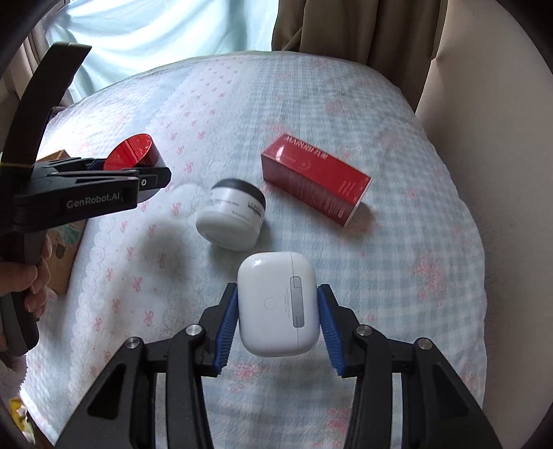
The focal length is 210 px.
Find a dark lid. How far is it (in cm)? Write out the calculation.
Location: (231, 183)
Edges: (219, 181), (265, 200)
Apparent span = sqrt((265 - 219)^2 + (200 - 181)^2) = 50 px
True span: about 4.3 cm
Distance from the camera = focal length * true span / apparent span = 210 * 4.3 / 50 = 18.1 cm
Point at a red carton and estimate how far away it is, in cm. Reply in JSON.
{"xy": [311, 175], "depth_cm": 18.1}
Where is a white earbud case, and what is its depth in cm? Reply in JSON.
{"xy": [277, 284], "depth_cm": 10.3}
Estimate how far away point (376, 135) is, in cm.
25.8
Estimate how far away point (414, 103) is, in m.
0.467
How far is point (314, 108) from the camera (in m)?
0.286
